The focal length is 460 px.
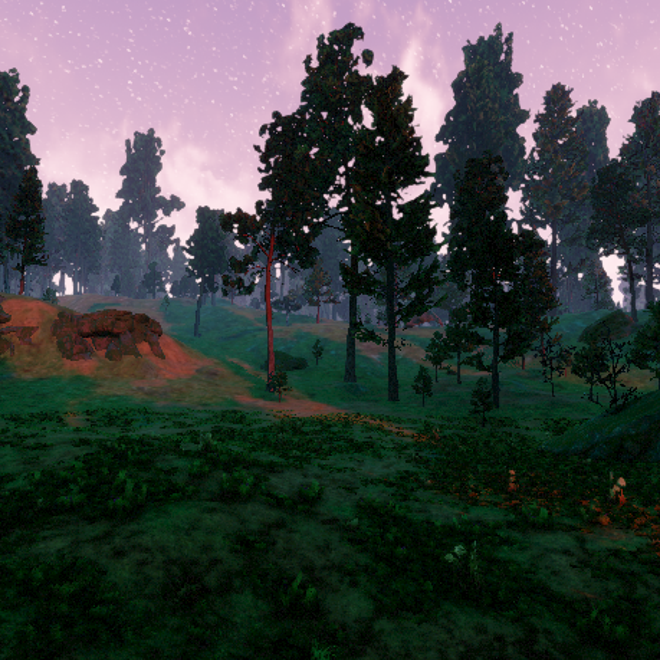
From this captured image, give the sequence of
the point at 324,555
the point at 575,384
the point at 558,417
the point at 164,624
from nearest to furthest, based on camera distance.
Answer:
the point at 164,624
the point at 324,555
the point at 558,417
the point at 575,384

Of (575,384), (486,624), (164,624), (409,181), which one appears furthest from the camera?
(575,384)

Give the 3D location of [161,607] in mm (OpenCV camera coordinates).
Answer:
(-2252, 3711, 5781)

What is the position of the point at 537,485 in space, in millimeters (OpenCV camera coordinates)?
(6865, 5245, 15941)

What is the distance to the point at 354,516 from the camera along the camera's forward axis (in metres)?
11.6

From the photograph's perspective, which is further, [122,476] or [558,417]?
[558,417]

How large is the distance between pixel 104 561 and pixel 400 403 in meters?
39.2

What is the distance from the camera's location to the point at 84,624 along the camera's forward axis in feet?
16.8

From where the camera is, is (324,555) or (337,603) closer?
(337,603)

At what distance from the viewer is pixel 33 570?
223 inches

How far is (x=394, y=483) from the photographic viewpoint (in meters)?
15.6

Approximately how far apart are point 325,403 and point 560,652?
1489 inches

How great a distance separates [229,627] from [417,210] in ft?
136

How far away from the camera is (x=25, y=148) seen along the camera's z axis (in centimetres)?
7477

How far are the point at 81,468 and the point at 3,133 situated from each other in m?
87.8

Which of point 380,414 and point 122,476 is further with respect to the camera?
point 380,414

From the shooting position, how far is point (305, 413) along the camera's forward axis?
124 feet

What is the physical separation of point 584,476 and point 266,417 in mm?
22867

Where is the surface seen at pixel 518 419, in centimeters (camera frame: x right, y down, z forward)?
(1408, 684, 3611)

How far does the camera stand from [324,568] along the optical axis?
27.3 feet

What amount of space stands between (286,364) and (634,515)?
5120 centimetres

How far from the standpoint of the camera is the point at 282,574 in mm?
7434

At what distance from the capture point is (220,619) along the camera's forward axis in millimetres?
5854
